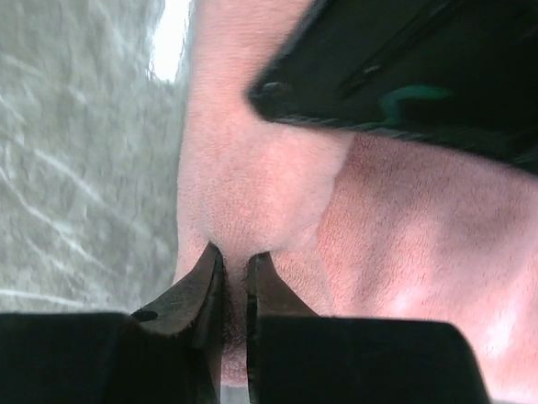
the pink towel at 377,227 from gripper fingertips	3 inches
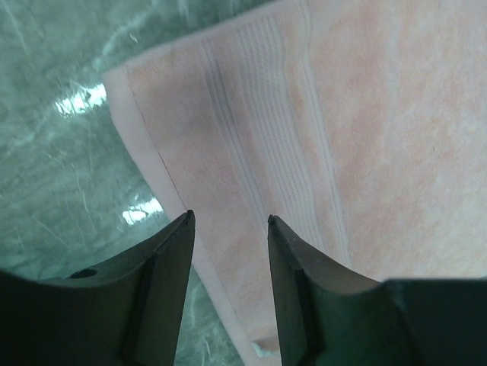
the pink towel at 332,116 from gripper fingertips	5 inches
